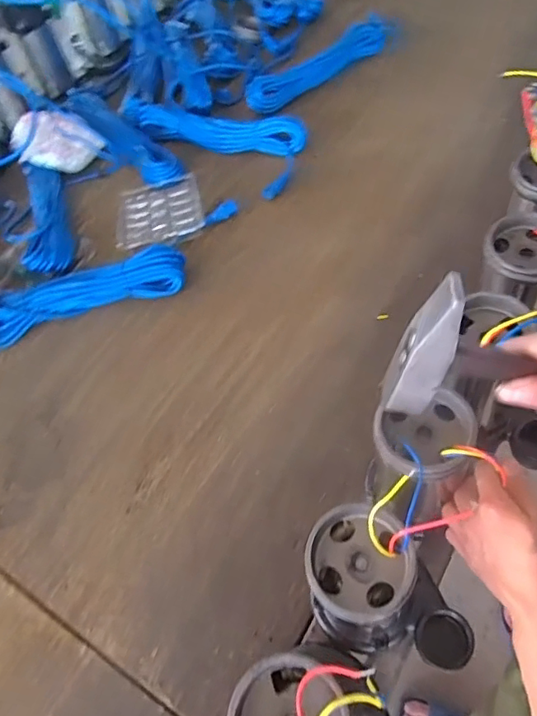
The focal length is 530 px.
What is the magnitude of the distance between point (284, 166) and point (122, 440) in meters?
0.589

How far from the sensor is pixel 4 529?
70.2 centimetres

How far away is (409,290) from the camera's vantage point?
81.4 cm

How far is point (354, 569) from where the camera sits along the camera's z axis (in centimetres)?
44.6

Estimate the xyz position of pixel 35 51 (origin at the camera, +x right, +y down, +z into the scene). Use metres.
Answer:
(-0.485, -0.639, 1.134)

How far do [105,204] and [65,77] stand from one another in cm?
40.2

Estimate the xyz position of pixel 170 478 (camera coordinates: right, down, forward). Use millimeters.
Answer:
(-125, 156, 696)

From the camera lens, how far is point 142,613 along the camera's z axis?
0.620 m

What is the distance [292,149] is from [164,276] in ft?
1.199

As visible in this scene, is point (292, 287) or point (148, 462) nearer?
point (148, 462)

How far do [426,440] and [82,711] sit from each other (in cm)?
45.9

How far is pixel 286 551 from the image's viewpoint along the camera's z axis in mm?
623

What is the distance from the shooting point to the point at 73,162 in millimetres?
1047

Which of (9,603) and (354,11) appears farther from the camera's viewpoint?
(354,11)

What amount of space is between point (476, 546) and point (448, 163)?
2.303ft

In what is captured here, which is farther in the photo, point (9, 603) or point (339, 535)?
point (9, 603)

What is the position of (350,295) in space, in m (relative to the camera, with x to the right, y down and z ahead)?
(0.135, -0.100, 0.856)

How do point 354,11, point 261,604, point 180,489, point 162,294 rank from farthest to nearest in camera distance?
1. point 354,11
2. point 162,294
3. point 180,489
4. point 261,604

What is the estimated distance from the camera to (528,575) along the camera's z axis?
40.8cm

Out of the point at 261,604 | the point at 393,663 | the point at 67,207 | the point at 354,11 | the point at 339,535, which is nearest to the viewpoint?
the point at 339,535

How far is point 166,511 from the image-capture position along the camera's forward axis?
67.2 centimetres

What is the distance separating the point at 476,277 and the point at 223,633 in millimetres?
589

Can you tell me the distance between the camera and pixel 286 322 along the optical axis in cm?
85.7
